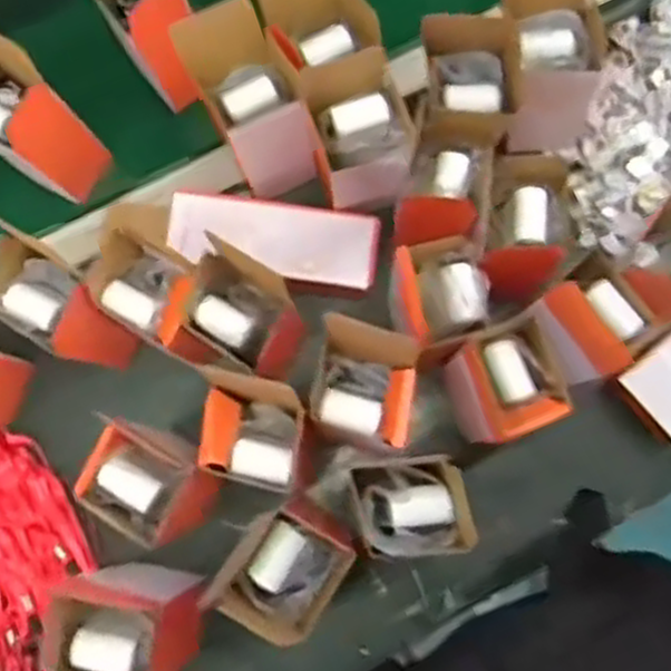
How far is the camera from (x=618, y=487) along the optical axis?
758 millimetres

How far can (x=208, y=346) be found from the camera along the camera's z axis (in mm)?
614

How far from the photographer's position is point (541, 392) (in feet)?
1.975

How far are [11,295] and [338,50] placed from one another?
30.3cm

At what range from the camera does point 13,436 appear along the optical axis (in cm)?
76.6

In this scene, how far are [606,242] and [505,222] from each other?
0.554 ft

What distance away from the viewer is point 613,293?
603mm

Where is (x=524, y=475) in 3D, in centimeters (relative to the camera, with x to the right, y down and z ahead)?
(15.7, 11.0, 76.5)

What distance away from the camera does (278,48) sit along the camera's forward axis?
606 millimetres

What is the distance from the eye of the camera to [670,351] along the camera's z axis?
69.7 cm

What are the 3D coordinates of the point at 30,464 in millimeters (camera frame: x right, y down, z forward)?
(-259, 103, 751)

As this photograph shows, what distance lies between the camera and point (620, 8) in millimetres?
817

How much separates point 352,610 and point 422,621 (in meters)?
0.057

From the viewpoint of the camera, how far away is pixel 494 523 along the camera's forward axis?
2.505ft

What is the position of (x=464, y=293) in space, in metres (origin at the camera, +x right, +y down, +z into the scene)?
(0.086, -0.032, 0.589)

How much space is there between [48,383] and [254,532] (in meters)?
0.298
